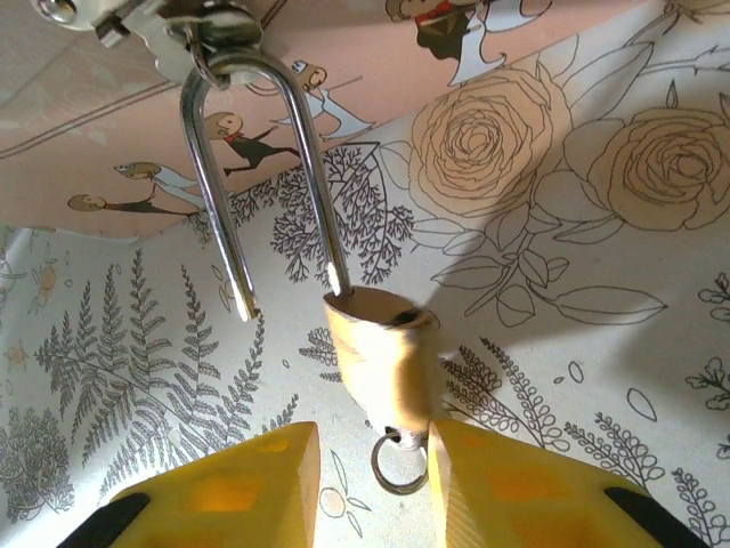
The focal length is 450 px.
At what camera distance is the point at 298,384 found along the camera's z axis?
13.1 centimetres

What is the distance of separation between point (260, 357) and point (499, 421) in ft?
0.242

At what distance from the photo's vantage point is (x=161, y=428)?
0.159m

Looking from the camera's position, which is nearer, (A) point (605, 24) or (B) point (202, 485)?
(B) point (202, 485)

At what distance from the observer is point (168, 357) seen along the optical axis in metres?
0.161

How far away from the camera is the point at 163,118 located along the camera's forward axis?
10.8 cm

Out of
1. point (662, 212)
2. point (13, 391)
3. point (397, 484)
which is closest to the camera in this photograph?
point (662, 212)

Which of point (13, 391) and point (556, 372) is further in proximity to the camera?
point (13, 391)

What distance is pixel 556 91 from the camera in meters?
0.102

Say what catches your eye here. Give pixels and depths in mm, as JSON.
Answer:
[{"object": "pink tin", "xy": [376, 69], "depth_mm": 106}, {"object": "key", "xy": [398, 438], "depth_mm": 110}, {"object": "brass padlock", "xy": [382, 355], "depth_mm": 88}]

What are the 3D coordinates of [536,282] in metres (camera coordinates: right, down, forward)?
(0.038, 0.002, 0.100)

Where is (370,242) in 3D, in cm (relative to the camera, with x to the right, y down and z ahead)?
(0.1, -0.8, 12.3)

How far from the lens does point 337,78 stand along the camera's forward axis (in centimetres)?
10.7

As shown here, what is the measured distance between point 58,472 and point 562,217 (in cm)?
22.0

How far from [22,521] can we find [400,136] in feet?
0.772

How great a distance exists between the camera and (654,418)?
0.087 m

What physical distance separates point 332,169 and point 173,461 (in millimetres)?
114

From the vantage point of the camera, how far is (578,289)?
9.6 centimetres
